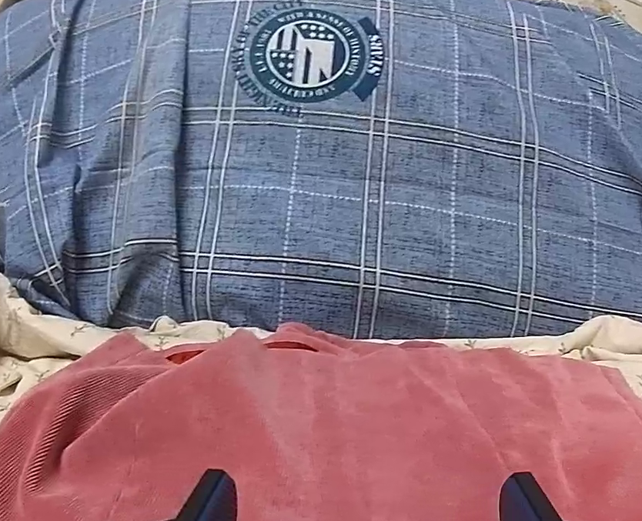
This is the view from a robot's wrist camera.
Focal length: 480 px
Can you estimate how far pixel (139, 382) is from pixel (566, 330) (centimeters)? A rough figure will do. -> 40 cm.
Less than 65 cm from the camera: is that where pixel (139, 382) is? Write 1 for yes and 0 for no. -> 1
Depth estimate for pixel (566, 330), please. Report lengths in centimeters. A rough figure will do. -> 43 cm.
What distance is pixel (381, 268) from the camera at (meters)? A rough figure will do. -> 0.44 m.
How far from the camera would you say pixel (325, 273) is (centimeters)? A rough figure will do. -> 44 cm.
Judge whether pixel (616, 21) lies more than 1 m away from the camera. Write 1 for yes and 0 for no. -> 0
